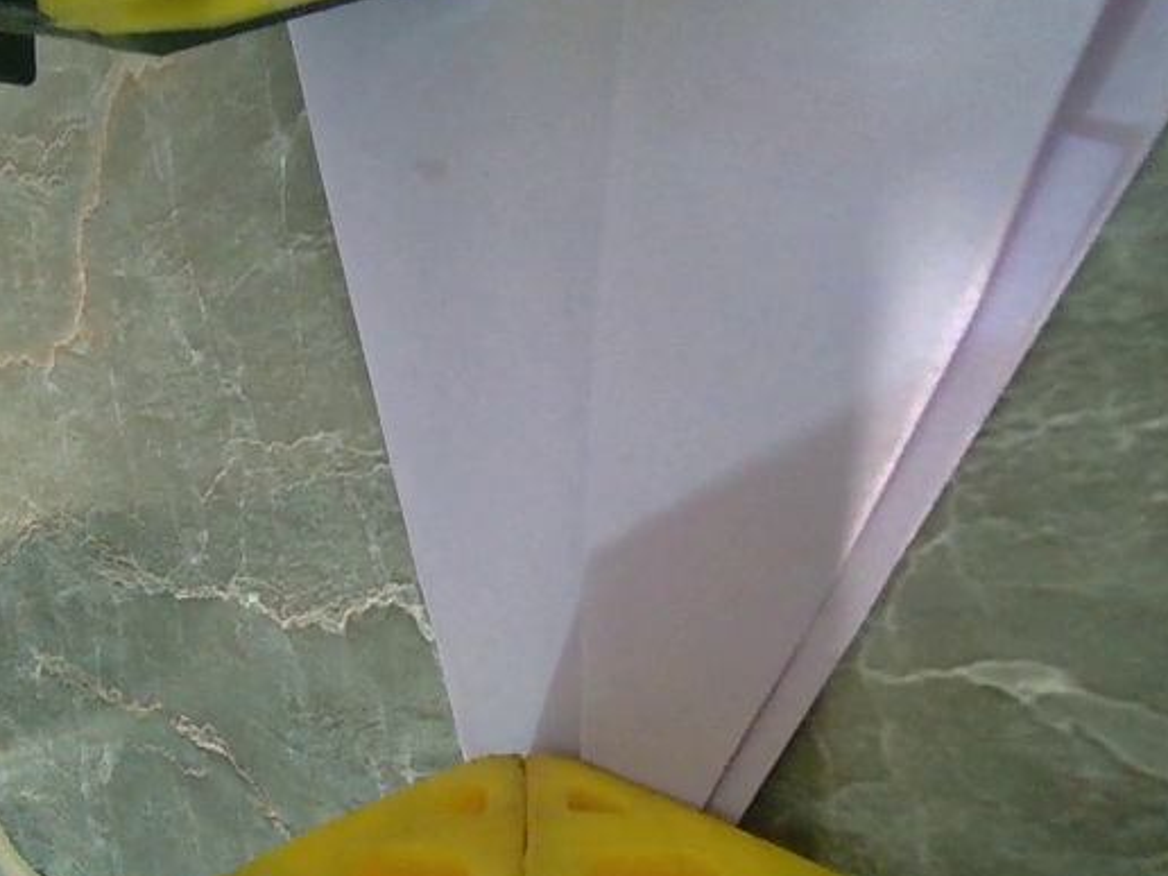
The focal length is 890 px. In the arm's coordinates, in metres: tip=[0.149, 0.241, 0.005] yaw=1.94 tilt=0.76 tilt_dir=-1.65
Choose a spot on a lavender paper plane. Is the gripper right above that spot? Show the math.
Lavender paper plane: at (707, 272)
Going straight down, the gripper lands at: (544, 796)
Offset right in the image ≈ 0.017 m
Offset up in the image ≈ 0.053 m
Image right, in the arm's axes = (cos(yaw), sin(yaw)) = (cos(1.94), sin(1.94)) = (-0.361, 0.933)
Image up, in the arm's axes = (-sin(yaw), cos(yaw)) = (-0.933, -0.361)
Move = offset right * image right + offset up * image up = 0.017 * (-0.361, 0.933) + 0.053 * (-0.933, -0.361) = (-0.056, -0.003) m
Target = tip + move = (0.149, 0.241) + (-0.056, -0.003) = (0.093, 0.238) m
Length of the move = sqrt((-0.056)^2 + (-0.003)^2) = 0.056 m
Lined up (within 0.02 m)? 0.056 >= 0.02, so no
